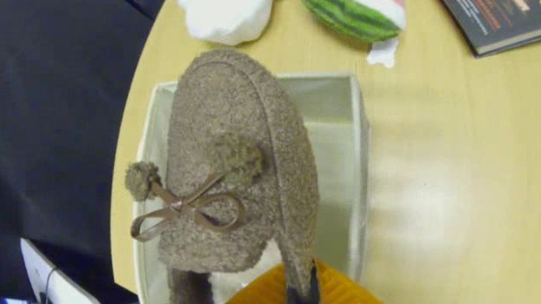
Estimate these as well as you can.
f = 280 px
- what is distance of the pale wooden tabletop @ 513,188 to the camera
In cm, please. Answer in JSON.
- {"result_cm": 24.9}
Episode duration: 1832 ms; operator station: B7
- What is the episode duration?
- The episode duration is 1832 ms.
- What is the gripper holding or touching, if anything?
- A fuzzy brown slipper or hat-like item
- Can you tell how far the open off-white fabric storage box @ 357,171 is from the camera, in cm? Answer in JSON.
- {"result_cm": 17.2}
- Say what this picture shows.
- It shows a fuzzy brown item with a bow and pom-poms above an open pale box on a wooden table, with a few other objects nearby.
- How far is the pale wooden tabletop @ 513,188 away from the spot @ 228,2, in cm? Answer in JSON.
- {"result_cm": 48.6}
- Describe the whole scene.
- A fuzzy brown item with a leather-like bow and pom-poms is held over an open off-white box on a pale wooden table. Around the box are a white object, a green striped item that looks like a watermelon slice, and a dark book. The area beside the table is dark, and part of an orange gripper shows at the bottom edge.
